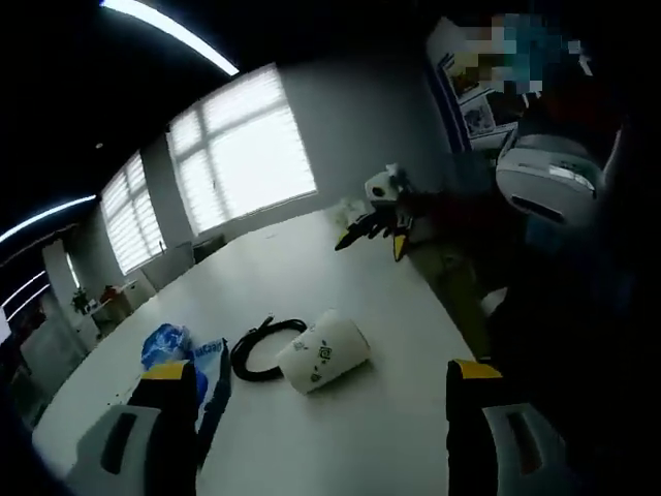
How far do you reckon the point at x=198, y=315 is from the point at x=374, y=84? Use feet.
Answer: Around 8.3 feet, point to point.
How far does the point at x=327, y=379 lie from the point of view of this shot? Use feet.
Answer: That's 0.6 feet.
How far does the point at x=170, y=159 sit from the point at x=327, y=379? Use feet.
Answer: Estimated: 10.8 feet.
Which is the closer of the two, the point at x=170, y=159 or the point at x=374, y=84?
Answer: The point at x=374, y=84 is the nearer one.
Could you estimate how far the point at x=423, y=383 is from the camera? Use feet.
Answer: Roughly 0.6 feet from the viewpoint.
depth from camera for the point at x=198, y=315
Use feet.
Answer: The depth is 1.6 feet.
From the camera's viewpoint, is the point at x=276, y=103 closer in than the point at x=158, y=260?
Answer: No
